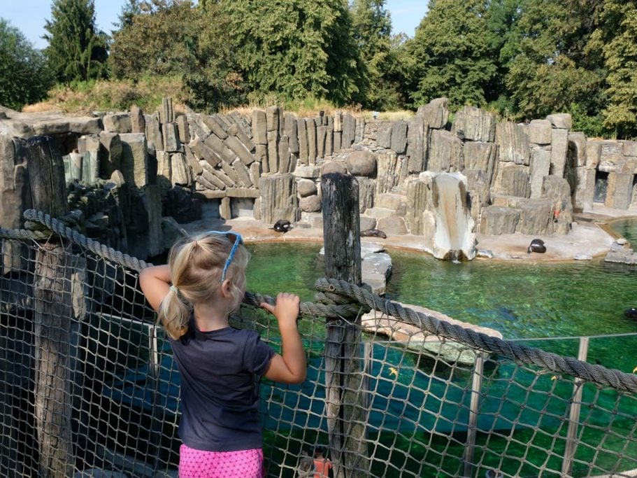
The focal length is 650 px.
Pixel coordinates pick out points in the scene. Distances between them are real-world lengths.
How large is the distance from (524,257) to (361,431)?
34.5 feet

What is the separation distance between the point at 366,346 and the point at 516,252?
9966 millimetres

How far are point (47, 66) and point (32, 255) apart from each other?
22886mm

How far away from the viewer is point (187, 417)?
73.0 inches

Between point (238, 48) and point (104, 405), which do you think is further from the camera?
point (238, 48)

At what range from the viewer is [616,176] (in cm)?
1771

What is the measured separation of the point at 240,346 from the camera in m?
1.71

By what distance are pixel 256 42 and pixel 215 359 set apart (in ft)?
67.3

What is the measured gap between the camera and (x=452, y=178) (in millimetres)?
12975

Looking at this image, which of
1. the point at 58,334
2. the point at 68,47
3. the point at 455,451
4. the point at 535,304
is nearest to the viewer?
the point at 58,334

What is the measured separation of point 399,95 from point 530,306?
20.4 m

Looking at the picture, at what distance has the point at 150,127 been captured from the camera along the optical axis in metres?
15.2

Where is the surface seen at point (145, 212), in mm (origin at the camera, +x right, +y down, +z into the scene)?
(-3004, -462, 11273)

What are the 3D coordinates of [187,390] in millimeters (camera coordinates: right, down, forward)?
(-373, 428, 1838)

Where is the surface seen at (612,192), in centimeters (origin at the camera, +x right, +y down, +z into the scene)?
(803, -128, 1782)

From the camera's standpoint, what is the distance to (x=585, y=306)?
9.29 metres

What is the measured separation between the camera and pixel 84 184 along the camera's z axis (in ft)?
31.2

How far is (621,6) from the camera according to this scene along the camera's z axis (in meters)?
19.0

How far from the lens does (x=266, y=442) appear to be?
515 centimetres

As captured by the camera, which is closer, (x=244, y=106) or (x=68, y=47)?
(x=244, y=106)

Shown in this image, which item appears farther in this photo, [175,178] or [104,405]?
[175,178]

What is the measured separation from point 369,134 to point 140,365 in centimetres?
1061

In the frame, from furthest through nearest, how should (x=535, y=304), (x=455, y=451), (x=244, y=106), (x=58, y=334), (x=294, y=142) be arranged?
(x=244, y=106)
(x=294, y=142)
(x=535, y=304)
(x=455, y=451)
(x=58, y=334)
